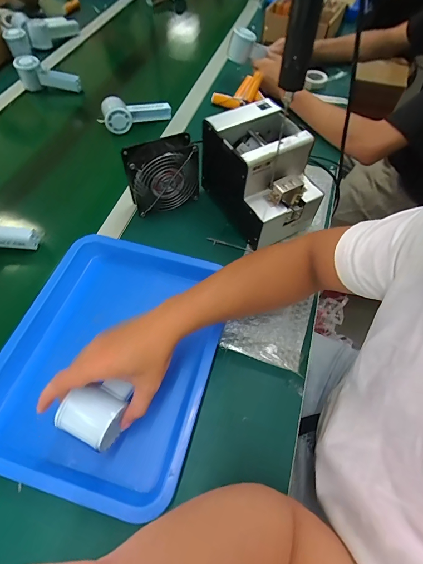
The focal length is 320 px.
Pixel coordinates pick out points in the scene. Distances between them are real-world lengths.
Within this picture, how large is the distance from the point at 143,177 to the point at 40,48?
763 mm

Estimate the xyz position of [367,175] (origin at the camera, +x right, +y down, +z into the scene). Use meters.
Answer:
(0.439, -0.300, 0.891)

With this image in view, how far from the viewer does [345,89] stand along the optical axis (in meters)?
0.784

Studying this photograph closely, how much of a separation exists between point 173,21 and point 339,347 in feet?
4.591

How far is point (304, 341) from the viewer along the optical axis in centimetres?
45.1

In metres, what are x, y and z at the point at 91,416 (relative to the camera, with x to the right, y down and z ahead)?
(-0.125, 0.140, 0.330)

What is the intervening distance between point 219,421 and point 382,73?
134.7 centimetres

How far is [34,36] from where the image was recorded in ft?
2.967

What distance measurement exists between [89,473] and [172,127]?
101.1 centimetres

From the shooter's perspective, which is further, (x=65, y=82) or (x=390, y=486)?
(x=65, y=82)

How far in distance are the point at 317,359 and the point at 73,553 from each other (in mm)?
438

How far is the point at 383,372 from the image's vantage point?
312 mm

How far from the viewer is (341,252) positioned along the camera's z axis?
338 mm

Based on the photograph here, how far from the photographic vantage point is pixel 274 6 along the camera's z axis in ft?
3.027

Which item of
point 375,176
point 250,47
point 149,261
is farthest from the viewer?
point 375,176

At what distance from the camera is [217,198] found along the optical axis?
1.882 feet

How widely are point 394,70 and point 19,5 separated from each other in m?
1.382

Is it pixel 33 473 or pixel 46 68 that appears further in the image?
pixel 46 68

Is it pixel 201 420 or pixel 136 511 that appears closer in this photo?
pixel 136 511

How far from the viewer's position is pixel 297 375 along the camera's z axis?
432 millimetres

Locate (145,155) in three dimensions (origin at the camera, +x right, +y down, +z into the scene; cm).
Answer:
(-10.4, -20.0, 49.9)

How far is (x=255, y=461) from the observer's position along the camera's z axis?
38.1 centimetres

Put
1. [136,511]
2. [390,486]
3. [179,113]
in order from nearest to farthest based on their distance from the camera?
[390,486]
[136,511]
[179,113]
